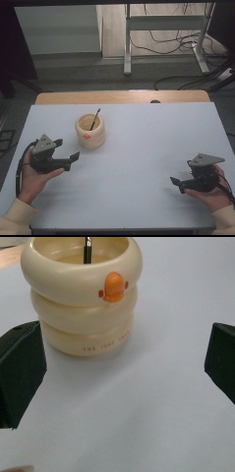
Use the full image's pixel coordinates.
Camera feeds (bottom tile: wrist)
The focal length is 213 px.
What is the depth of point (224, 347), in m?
0.09
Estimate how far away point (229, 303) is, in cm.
29.3
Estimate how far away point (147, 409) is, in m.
0.19
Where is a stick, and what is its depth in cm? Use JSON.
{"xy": [87, 249], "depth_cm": 18.9}
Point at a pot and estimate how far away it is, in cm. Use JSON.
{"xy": [82, 296], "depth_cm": 15.6}
